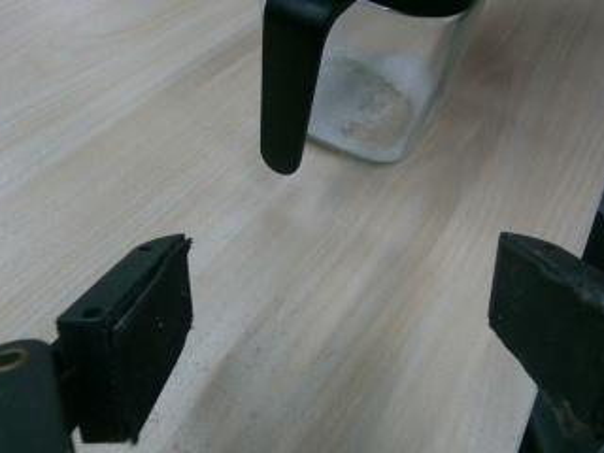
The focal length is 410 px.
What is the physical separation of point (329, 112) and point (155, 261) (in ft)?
0.440

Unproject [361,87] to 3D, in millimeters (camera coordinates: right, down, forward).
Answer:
(30, -70, 206)

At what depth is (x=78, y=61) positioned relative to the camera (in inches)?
8.11

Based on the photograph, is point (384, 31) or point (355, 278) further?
point (355, 278)

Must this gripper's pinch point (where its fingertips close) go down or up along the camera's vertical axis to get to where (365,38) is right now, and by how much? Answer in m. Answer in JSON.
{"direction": "up", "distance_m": 0.067}

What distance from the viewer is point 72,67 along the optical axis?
0.666ft

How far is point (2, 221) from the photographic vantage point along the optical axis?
0.150 metres

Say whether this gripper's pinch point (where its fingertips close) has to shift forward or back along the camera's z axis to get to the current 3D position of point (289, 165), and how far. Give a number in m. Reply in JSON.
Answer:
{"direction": "forward", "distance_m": 0.026}

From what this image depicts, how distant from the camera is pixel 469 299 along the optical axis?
0.143m

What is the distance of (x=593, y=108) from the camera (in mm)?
211

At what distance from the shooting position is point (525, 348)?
0.271 feet

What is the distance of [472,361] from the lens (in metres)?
0.130

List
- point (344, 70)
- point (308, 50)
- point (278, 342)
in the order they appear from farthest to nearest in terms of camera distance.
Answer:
point (344, 70), point (278, 342), point (308, 50)

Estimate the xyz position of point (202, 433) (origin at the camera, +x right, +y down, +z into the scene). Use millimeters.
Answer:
(-28, 58, 115)

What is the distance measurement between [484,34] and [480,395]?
21.3 cm

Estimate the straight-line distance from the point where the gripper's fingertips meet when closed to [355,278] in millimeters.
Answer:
35

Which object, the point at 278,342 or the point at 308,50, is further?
the point at 278,342

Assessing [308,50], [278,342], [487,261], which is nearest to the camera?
[308,50]

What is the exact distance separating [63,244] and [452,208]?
148 mm

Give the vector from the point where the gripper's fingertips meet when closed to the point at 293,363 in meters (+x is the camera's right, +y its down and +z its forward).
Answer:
(-0.014, 0.035, 0.014)

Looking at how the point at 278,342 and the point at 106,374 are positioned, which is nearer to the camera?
the point at 106,374

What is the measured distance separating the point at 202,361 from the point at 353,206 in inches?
3.17

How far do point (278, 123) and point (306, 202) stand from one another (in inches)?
1.65

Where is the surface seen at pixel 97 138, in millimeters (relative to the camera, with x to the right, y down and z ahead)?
(-88, -38, 176)

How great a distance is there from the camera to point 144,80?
0.200 meters

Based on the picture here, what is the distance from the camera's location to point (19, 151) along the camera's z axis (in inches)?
6.68

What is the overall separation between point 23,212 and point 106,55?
0.328 ft
